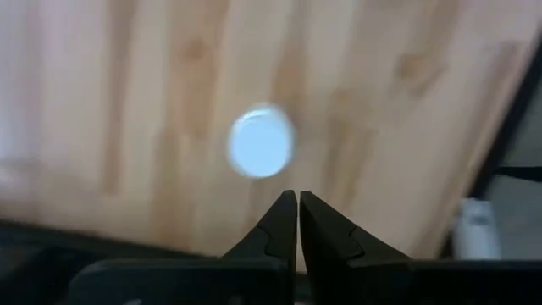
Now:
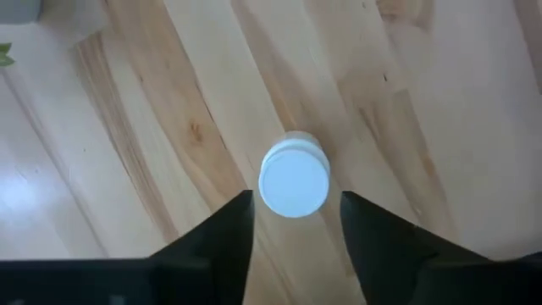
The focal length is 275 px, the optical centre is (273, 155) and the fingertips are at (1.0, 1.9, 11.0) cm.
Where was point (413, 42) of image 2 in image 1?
[405, 101]
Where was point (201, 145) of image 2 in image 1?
[194, 62]
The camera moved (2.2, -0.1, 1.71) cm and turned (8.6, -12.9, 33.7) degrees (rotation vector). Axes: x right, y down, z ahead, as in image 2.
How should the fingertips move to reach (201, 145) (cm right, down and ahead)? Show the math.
Same point in image 1: (194, 62)
Lens distortion: small
Without the rotation = (194, 62) rotated by (-8.6, 12.9, -33.7) degrees = (232, 145)
Parallax in x = 232 - 201 = 31 px
Pixels from centre = 232 - 273 = -41 px
Depth = (focal length * move right - pixels from centre * move ahead) / parallax = (275 * 2.2 - (-41) * 1.71) / 31 = (605 - (-70.11)) / 31 = 675.11 / 31 = 21.8 cm
Right of the camera = (x - centre x) * depth / focal length = (201 - 273) * 21.8 / 275 = -5.7 cm
Down from the camera = (y - centre y) * depth / focal length = (145 - 155) * 21.8 / 275 = -0.8 cm
Offset = (right, down, depth) - fingertips = (-5.7, -0.8, 21.8) - (1.0, 1.9, 11.0) = (-6.7, -2.7, 10.8) cm
Would closing now pinch that exact spot? no
